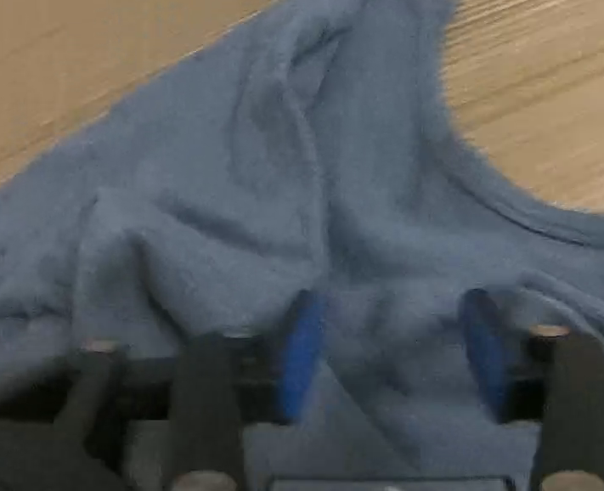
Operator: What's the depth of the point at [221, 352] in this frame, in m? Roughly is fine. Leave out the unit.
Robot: 0.10
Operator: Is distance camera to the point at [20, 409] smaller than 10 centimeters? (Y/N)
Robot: Y
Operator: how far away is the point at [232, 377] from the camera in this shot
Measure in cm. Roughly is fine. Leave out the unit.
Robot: 9
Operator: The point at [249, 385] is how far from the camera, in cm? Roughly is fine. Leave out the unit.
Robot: 9
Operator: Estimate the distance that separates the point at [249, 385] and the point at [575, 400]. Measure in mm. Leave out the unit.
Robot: 46
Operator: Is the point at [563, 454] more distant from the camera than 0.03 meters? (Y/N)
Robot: Y
